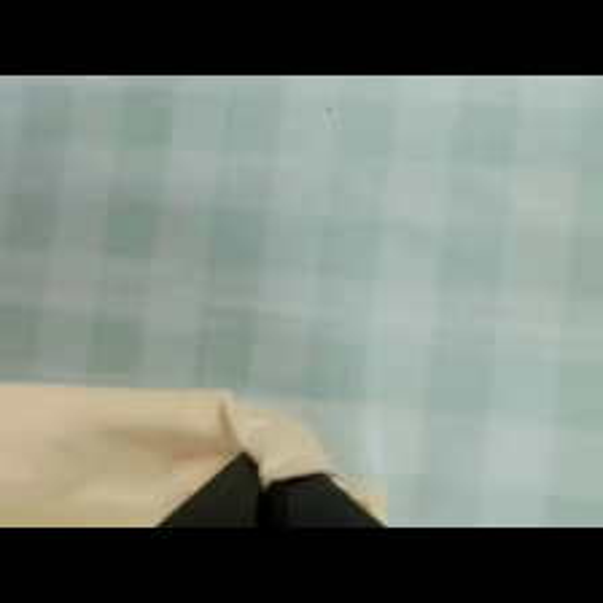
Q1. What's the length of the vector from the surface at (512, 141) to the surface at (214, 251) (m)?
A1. Measured point to point, the surface at (512, 141) and the surface at (214, 251) are 0.215 m apart.

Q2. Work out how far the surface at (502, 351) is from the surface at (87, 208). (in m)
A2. As the crow flies, the surface at (502, 351) to the surface at (87, 208) is 0.308 m.

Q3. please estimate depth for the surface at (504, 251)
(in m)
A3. The surface at (504, 251) lies at roughly 0.407 m from the camera.

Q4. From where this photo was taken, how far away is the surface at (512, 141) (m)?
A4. The depth at the surface at (512, 141) is 0.414 m.

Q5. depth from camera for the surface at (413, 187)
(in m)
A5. The camera is separated from the surface at (413, 187) by 0.421 m.

